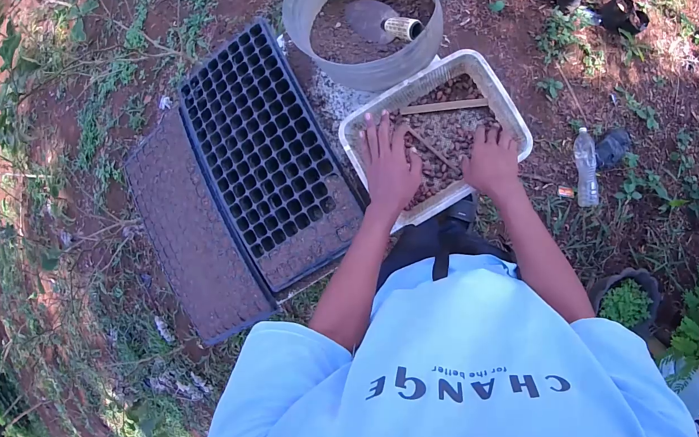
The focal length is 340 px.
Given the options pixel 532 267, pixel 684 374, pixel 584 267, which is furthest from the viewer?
pixel 584 267

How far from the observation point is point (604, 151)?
3.512 ft

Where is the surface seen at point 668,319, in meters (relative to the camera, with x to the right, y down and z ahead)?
(1.295, 0.481, 0.926)

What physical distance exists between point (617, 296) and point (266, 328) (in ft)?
3.82

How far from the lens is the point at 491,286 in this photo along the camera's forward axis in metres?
0.38

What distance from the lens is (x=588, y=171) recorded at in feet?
3.52

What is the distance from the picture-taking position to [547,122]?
3.817 ft

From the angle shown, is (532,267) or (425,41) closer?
(532,267)

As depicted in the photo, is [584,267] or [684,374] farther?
[584,267]

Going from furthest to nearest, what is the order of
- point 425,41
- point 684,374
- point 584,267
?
1. point 584,267
2. point 684,374
3. point 425,41

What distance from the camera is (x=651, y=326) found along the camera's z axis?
34.90 inches

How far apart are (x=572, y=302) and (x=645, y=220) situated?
1.15 m

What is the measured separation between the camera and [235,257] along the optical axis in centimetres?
73.0

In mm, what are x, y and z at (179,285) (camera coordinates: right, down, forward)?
(-442, 172, 791)

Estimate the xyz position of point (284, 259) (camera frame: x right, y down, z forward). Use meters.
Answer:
(-0.134, 0.084, 0.696)

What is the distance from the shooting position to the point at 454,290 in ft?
1.30

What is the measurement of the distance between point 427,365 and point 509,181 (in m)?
0.31

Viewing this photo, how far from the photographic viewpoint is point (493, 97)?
54.3cm

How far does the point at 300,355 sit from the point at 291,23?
18.55 inches

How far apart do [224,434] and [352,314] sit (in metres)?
0.25

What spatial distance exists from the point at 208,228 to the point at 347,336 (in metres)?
0.47

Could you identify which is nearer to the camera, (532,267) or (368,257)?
(532,267)

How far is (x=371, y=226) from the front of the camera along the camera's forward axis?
0.51m
